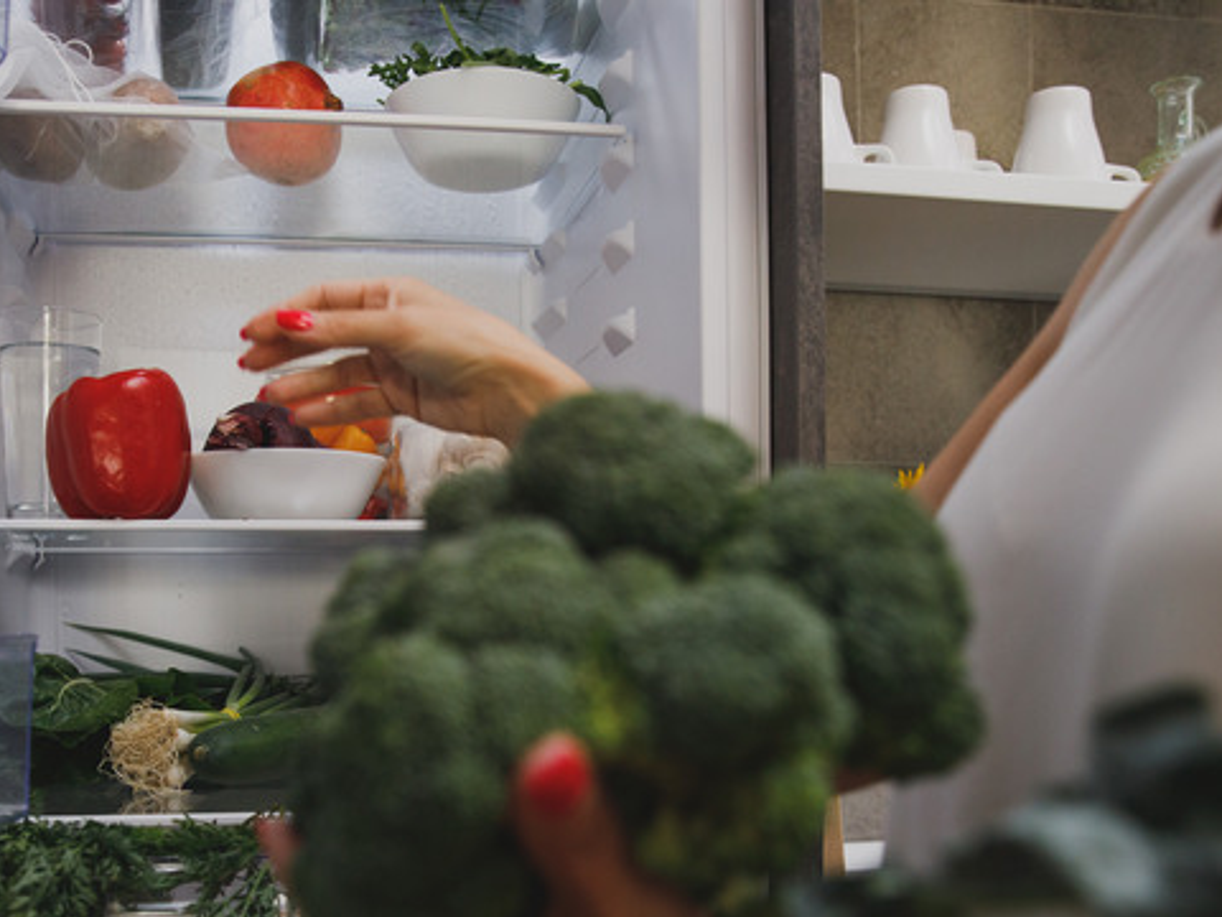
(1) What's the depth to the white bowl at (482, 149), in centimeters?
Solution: 98 centimeters
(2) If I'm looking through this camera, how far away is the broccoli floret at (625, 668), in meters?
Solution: 0.36 meters
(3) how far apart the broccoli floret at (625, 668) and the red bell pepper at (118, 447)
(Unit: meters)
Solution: 0.61 meters
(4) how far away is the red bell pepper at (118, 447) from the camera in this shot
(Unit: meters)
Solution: 0.90 meters
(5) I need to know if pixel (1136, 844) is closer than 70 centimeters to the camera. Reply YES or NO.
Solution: YES
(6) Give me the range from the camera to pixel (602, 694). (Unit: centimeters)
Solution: 36 centimeters
